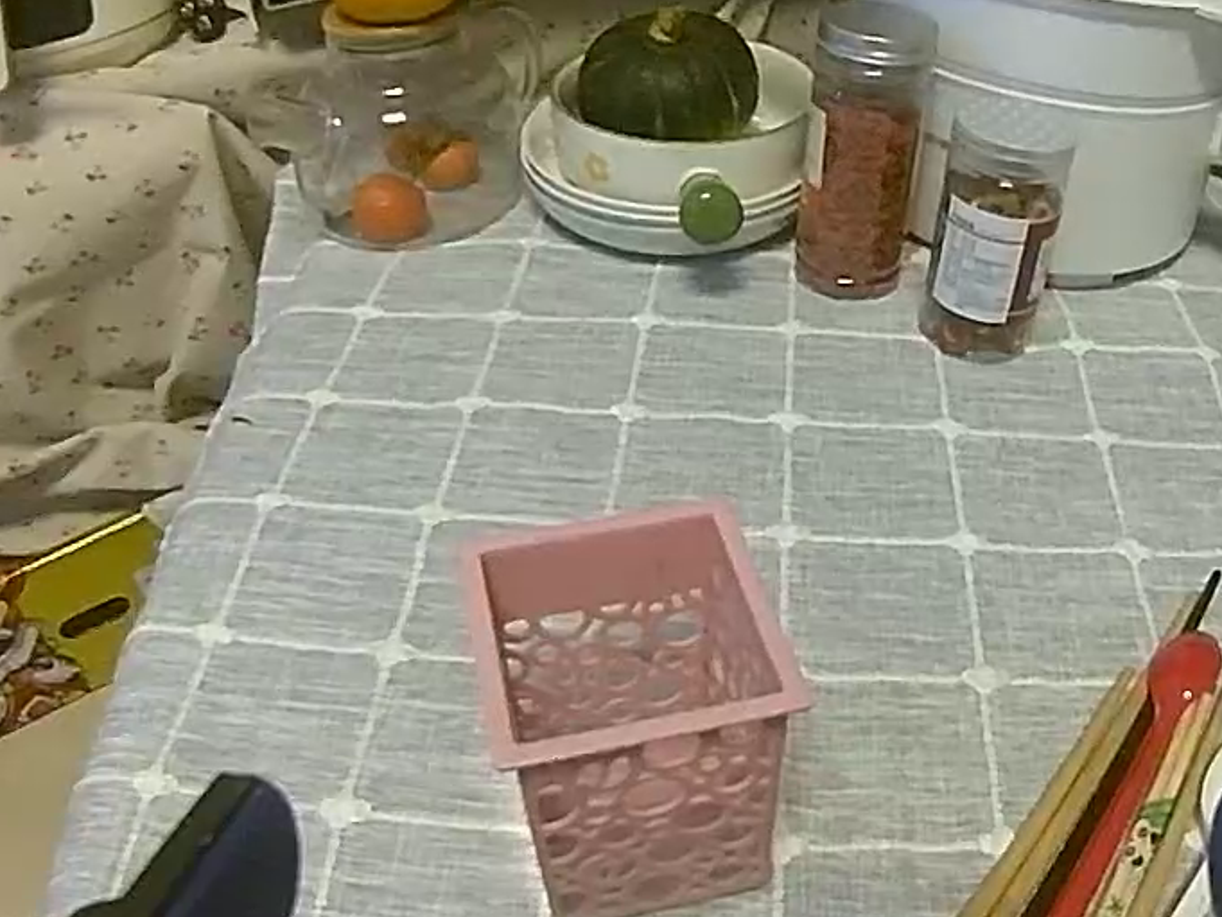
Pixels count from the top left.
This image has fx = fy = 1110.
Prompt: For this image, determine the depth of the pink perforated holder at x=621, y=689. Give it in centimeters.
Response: About 34 centimeters from the camera.

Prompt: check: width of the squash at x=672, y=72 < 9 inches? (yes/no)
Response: yes

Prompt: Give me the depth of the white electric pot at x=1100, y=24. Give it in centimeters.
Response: The depth is 47 centimeters.

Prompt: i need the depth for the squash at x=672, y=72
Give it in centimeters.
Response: That's 55 centimeters.

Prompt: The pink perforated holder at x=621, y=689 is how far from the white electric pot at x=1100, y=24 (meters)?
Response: Estimated: 0.37 meters.

